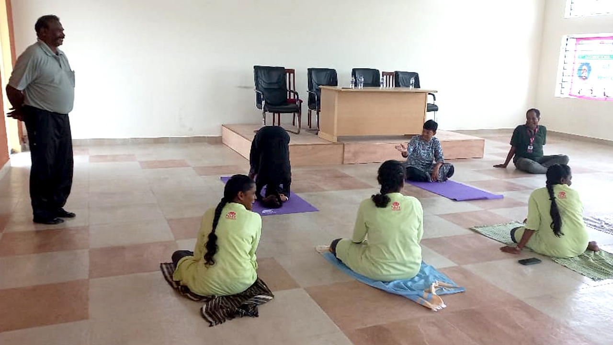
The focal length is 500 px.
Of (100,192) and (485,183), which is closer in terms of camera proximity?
(100,192)

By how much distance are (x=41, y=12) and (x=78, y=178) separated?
3229 mm

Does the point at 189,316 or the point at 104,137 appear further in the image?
the point at 104,137

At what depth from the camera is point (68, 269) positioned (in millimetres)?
3346

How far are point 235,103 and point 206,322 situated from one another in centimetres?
666

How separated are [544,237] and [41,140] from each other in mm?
3984

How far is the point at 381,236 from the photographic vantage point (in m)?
3.10

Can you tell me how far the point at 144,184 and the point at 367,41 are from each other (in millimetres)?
5631

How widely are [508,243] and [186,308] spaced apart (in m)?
2.63

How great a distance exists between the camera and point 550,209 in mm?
3592

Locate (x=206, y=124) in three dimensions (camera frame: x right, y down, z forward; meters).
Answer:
(-1.77, -0.85, 8.88)

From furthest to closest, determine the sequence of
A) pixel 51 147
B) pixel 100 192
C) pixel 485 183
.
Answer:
1. pixel 485 183
2. pixel 100 192
3. pixel 51 147

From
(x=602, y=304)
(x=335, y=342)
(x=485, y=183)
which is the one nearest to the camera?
(x=335, y=342)

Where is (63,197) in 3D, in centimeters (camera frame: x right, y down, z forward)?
(-211, 22, 433)

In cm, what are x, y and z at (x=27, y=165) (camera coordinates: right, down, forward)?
(-362, -9, 648)

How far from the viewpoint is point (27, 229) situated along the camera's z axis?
13.4 ft

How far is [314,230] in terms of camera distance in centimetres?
430

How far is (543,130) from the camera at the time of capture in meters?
6.94

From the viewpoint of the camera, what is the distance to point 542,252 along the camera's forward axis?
3779 mm

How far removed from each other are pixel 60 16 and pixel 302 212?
5480 mm

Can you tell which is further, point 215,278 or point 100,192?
point 100,192

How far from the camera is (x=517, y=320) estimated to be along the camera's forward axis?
2820 millimetres

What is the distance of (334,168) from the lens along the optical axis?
6.97m
